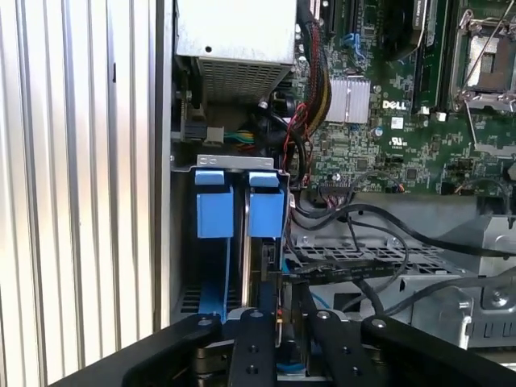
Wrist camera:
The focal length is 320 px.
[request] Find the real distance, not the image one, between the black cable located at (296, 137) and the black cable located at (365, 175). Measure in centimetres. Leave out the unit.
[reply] 12.4
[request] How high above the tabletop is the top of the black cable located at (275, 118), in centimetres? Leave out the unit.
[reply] 10.4
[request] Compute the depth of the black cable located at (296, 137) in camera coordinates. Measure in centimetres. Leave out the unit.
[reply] 24.4
